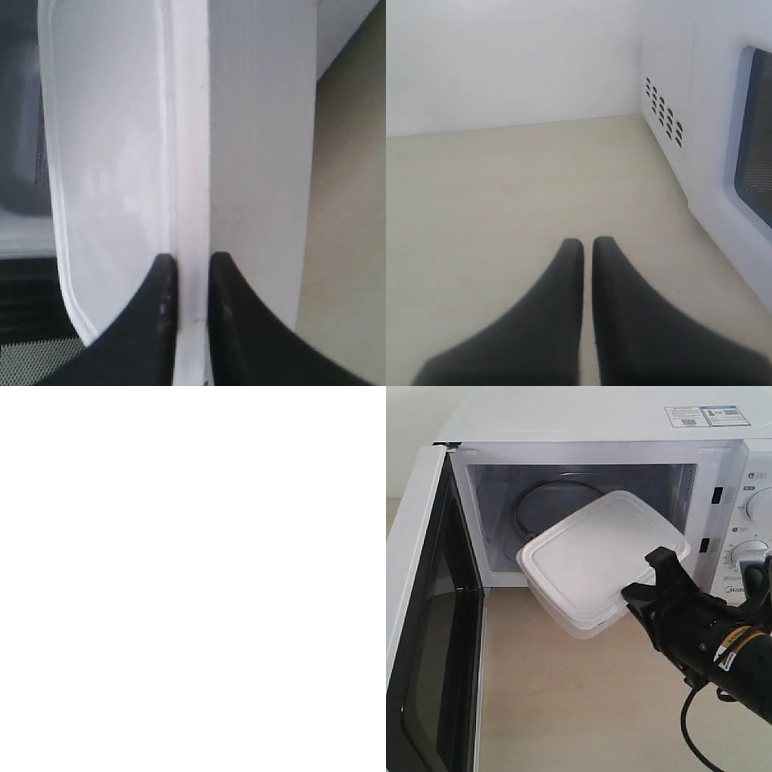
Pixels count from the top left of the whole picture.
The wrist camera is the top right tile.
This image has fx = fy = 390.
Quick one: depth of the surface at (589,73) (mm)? 623 millimetres.
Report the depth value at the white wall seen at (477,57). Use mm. 588 millimetres.
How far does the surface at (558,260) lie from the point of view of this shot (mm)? 98 millimetres.
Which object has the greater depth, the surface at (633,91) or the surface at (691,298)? The surface at (633,91).
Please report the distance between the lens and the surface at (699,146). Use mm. 379 millimetres.
